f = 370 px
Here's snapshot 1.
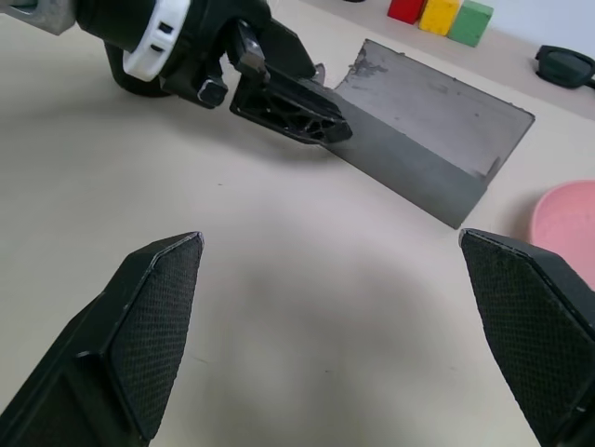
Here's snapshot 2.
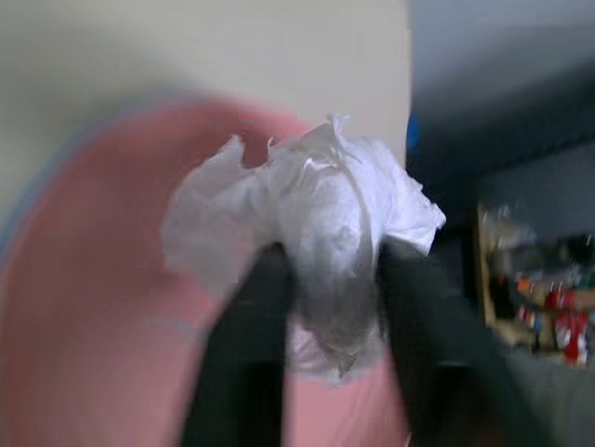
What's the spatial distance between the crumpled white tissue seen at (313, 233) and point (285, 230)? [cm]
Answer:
1.0 centimeters.
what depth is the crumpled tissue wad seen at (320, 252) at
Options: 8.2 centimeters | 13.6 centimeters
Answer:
8.2 centimeters
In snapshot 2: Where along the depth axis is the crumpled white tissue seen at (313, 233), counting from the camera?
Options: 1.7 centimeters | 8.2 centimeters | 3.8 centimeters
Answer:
8.2 centimeters
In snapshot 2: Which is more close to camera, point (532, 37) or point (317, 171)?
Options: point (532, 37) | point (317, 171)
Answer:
point (317, 171)
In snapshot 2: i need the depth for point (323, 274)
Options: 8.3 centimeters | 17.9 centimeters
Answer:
8.3 centimeters
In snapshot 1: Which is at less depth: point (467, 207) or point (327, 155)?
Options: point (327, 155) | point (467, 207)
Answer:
point (467, 207)
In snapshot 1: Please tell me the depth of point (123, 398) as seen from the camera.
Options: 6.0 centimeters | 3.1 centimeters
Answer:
6.0 centimeters
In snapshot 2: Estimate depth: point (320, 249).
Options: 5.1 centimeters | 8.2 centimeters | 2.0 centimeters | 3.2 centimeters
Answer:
8.2 centimeters
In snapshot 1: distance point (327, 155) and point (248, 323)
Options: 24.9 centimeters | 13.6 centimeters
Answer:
13.6 centimeters
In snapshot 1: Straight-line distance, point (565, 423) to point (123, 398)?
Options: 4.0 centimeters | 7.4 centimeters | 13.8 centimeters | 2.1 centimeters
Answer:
7.4 centimeters
